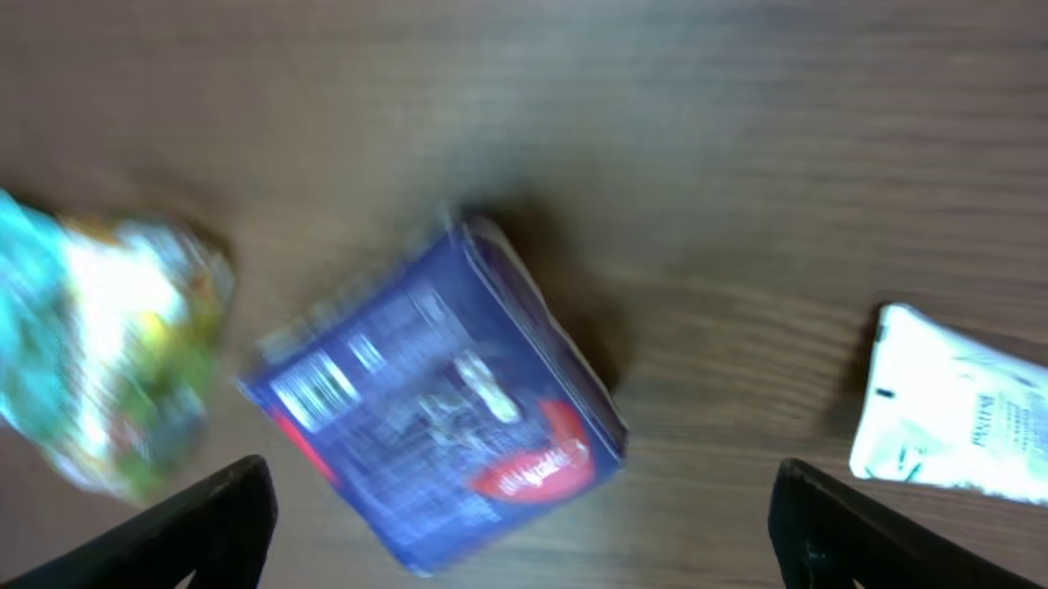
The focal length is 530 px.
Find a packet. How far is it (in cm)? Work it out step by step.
Location: (952, 434)
Edges: (947, 487), (969, 340)
Apparent span = √((969 − 947)² + (487 − 340)²) = 149 px
Physical span ≈ 7.0 cm
Distance from the camera = focal length × physical span ÷ apparent span = 530 × 7.0 ÷ 149 = 24.9 cm
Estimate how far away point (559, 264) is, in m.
0.263
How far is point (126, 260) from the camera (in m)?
0.259
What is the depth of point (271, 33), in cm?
24.5
